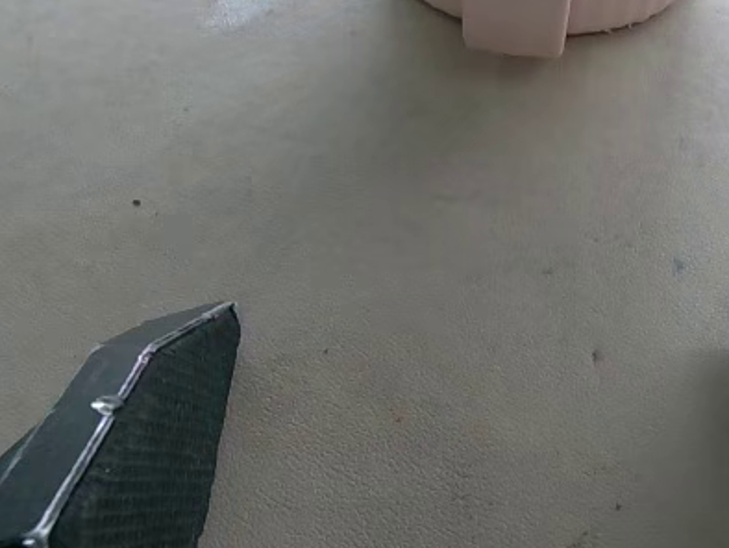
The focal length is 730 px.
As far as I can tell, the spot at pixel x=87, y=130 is 14.3 cm from the camera.
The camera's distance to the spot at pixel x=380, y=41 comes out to 15.5 cm.
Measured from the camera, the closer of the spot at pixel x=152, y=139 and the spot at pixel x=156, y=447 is the spot at pixel x=156, y=447.
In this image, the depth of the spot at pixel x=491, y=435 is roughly 9.7 cm.
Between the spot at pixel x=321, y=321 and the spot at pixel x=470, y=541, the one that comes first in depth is the spot at pixel x=470, y=541.
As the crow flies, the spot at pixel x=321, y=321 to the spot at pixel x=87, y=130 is 6.6 cm.
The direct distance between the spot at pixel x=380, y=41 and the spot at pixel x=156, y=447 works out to 10.7 cm.
